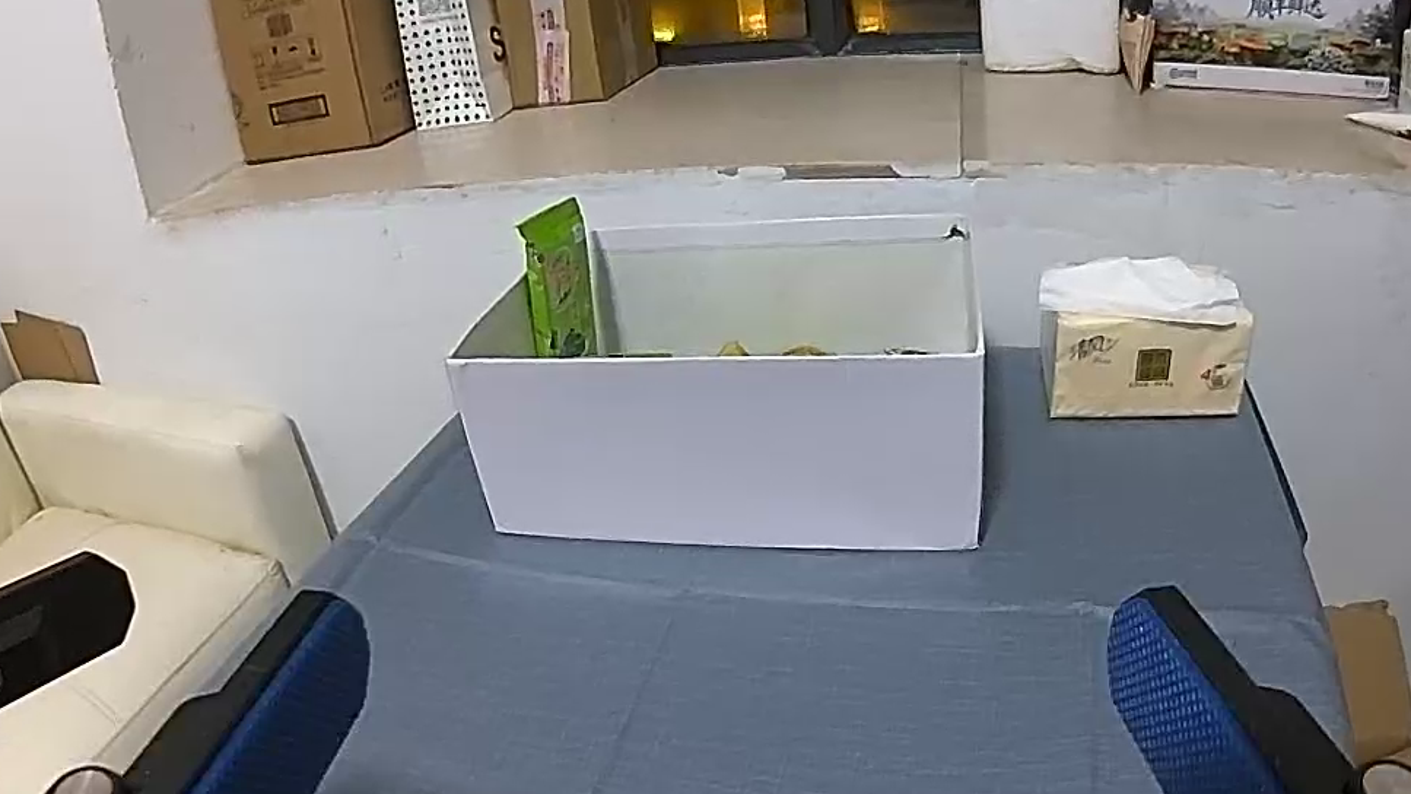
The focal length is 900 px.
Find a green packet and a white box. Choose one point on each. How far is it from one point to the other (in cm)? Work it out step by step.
Green packet: pixel (555, 237), depth ≈ 57.7 cm
White box: pixel (855, 448), depth ≈ 44.4 cm
Difference across the image ≈ 21.5 cm
Depth difference = 57.7 - 44.4 = 13.3 cm
Straight-line distance = √(difference across the image² + depth difference²) = √(21.5² + 13.3²) = 25.3 cm
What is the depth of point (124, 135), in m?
0.857
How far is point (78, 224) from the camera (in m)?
0.943
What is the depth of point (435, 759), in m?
0.368
